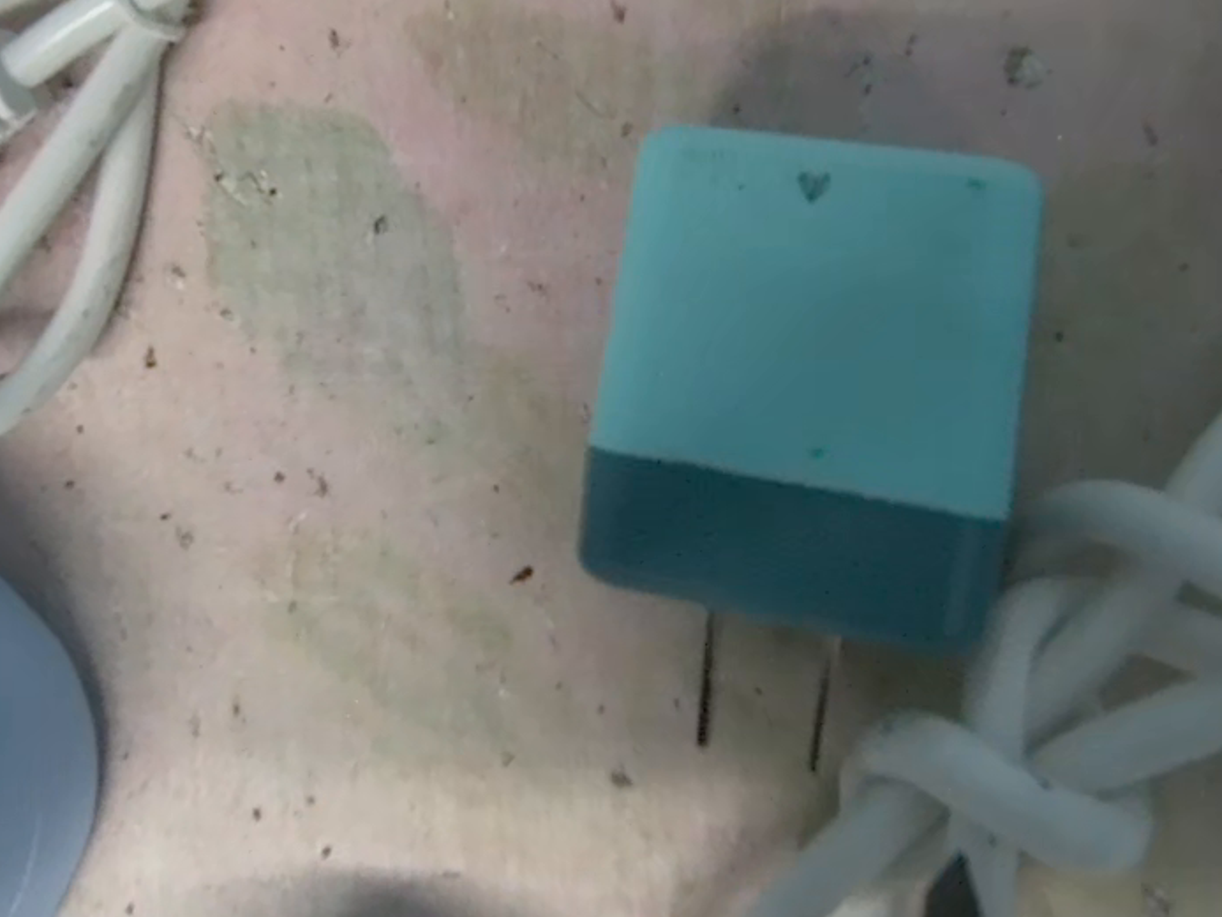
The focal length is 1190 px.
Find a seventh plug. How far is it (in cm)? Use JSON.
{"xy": [817, 365], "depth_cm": 11.6}
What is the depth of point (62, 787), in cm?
15.4
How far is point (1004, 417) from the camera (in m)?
0.112
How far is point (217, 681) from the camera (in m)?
0.162
